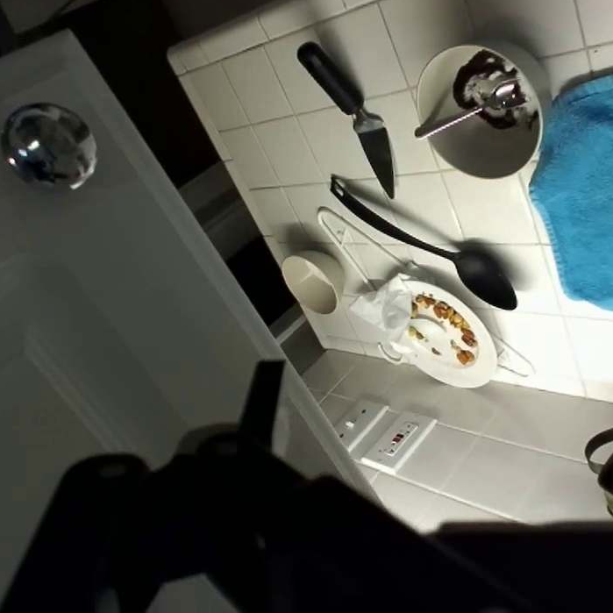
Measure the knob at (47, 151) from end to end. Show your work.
True size ≈ 2.9 cm
Edge pixels: (43, 184), (55, 104)
Apparent size = √((55 − 43)² + (184 − 104)²) = 81 px
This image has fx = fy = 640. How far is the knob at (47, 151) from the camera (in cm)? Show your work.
Depth = focal length × true size ÷ apparent size = 640 × 2.9 ÷ 81 = 22.9 cm
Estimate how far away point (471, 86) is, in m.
0.682
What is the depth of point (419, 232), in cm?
93.0
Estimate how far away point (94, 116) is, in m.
0.248
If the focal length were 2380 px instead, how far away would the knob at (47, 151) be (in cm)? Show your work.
Depth = focal length × true size ÷ apparent size = 2380 × 2.9 ÷ 81 = 85.2 cm
